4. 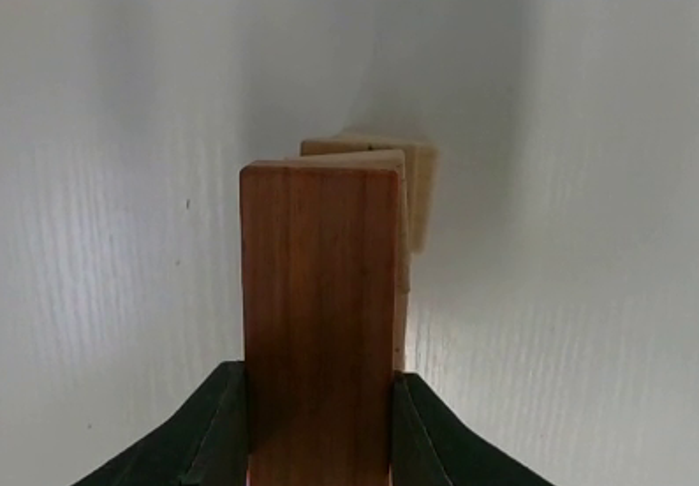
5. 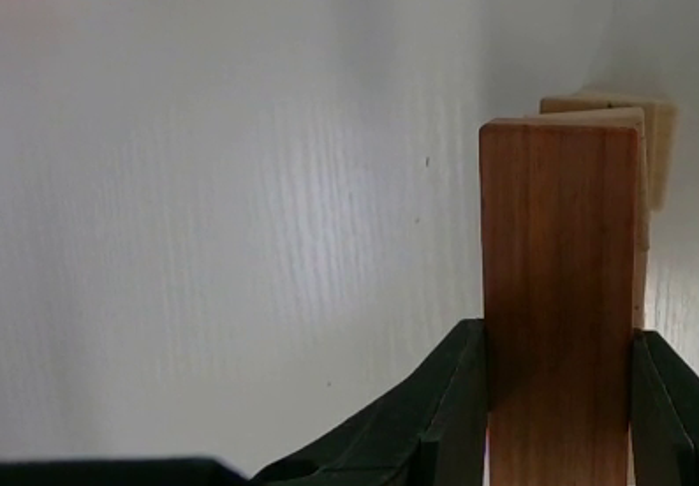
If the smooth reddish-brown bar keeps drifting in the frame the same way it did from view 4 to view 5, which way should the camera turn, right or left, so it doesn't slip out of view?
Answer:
right
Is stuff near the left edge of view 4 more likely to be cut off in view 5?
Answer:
no
